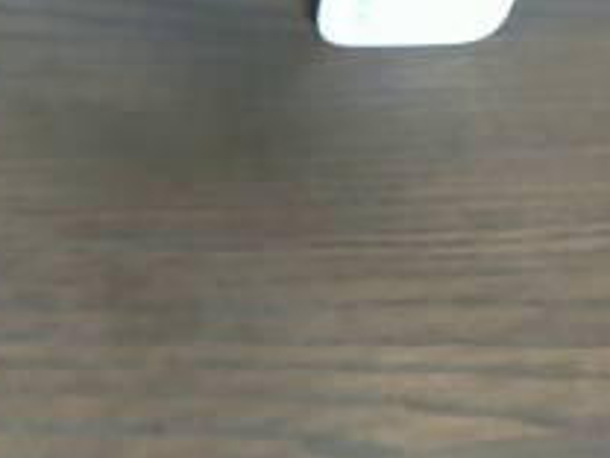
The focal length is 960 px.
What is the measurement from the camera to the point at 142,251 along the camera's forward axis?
15.28 inches

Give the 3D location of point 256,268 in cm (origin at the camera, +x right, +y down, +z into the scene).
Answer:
(-1.9, 1.6, 39.2)

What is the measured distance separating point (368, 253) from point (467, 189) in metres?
0.06

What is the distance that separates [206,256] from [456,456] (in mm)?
129

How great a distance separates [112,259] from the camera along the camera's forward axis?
1.262ft

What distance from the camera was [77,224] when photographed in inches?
15.28

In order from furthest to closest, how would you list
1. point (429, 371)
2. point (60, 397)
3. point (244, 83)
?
point (244, 83), point (429, 371), point (60, 397)

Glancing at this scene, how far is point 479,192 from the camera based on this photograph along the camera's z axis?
0.42 metres

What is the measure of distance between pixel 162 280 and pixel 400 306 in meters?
0.10

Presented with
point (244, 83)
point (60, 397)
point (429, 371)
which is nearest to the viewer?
point (60, 397)

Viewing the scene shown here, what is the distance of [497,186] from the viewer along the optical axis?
42.3 centimetres

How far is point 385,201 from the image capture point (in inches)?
16.23

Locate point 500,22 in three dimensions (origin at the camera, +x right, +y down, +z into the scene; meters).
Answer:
(0.090, -0.094, 0.434)

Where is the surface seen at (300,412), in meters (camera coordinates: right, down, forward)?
(-0.001, 0.072, 0.374)

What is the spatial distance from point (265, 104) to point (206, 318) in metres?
0.10

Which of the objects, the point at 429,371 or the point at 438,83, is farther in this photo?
the point at 438,83

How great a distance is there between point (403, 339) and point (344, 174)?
2.99 inches

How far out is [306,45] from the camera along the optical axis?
1.421ft

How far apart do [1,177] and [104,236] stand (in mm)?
47

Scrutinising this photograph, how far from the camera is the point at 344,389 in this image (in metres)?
0.38

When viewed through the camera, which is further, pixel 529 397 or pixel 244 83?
pixel 244 83

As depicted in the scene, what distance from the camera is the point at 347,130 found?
0.42 meters
